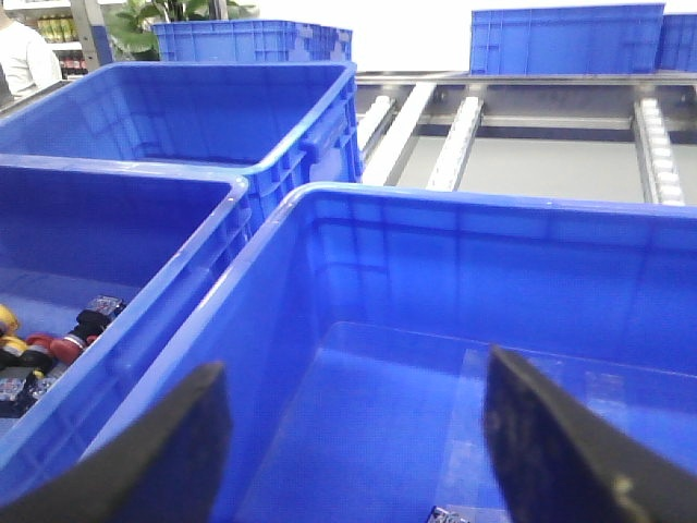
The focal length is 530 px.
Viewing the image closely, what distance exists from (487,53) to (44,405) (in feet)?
4.275

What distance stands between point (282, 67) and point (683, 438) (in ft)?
2.118

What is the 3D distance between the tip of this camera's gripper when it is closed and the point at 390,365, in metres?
0.399

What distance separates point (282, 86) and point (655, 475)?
2.562 ft

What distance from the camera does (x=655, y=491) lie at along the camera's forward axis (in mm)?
65

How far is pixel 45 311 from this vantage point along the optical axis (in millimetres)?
630

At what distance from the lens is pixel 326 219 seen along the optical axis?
0.484 meters

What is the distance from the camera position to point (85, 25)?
1506 mm

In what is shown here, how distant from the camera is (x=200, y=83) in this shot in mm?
835

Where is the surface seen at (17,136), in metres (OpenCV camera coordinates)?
(-0.437, -0.150, 0.723)

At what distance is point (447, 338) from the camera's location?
0.522 meters

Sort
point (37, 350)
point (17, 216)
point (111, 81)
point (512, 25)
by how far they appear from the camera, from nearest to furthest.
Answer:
point (37, 350)
point (17, 216)
point (111, 81)
point (512, 25)

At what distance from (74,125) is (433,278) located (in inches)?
24.46

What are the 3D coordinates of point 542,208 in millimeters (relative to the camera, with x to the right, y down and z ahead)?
(150, -31, 409)

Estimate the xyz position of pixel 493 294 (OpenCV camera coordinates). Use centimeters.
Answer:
(13.1, 4.0, 47.3)

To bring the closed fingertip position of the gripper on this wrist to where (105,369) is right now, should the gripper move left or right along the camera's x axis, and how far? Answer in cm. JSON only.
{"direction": "left", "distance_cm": 15.2}

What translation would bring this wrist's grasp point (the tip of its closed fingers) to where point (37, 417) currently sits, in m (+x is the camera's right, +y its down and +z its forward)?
(-0.173, 0.061, 0.182)

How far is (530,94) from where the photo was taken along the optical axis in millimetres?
1015

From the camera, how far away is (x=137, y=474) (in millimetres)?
73

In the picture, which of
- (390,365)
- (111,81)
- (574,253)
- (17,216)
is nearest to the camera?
(574,253)

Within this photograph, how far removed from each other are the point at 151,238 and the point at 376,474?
13.32 inches

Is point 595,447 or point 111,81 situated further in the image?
point 111,81

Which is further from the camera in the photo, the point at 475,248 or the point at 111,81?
the point at 111,81

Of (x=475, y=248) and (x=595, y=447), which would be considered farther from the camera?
(x=475, y=248)

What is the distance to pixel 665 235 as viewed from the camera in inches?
15.42

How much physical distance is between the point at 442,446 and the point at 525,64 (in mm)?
1145

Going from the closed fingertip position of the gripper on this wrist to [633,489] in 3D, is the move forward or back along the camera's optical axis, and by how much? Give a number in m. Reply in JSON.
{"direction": "back", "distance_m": 0.051}
